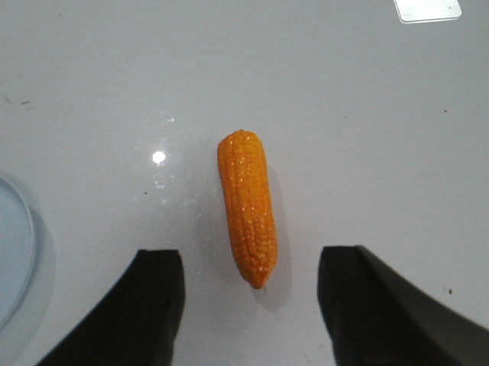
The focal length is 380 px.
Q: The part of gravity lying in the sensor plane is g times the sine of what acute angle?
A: about 24 deg
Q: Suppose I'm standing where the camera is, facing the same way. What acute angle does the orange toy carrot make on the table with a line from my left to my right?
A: about 80 deg
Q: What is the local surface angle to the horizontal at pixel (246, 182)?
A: about 5 deg
